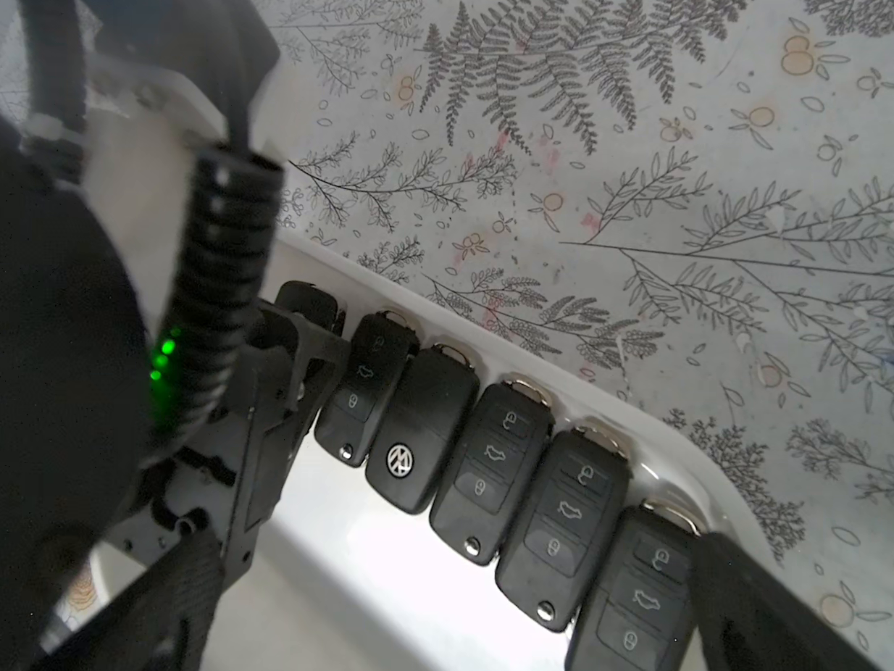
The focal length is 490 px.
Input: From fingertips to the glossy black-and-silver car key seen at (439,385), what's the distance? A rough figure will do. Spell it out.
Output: Twelve centimetres
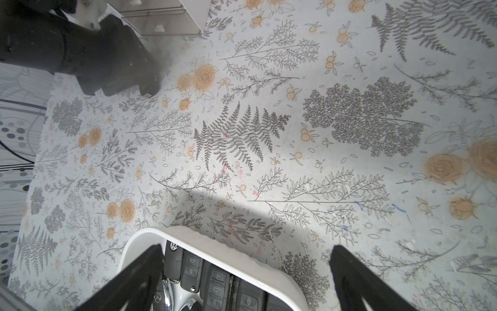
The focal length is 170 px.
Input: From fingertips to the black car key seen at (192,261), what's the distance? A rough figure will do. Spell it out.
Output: Nineteen centimetres
